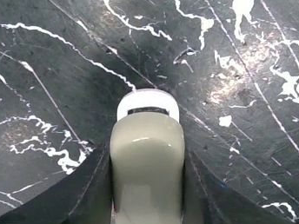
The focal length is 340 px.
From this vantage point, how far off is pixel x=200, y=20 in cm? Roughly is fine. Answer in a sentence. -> The depth of pixel x=200, y=20 is 16 centimeters.
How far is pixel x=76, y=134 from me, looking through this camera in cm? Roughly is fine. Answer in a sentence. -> Looking through the camera, pixel x=76, y=134 is about 17 centimeters away.
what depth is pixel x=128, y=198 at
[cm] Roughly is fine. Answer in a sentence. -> The camera sees pixel x=128, y=198 at a depth of 13 centimeters.
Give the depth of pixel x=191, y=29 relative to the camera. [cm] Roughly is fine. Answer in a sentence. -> The camera sees pixel x=191, y=29 at a depth of 16 centimeters.
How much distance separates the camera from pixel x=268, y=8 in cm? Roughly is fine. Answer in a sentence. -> The distance from the camera to pixel x=268, y=8 is 16 centimeters.
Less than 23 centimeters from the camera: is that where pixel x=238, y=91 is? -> Yep.
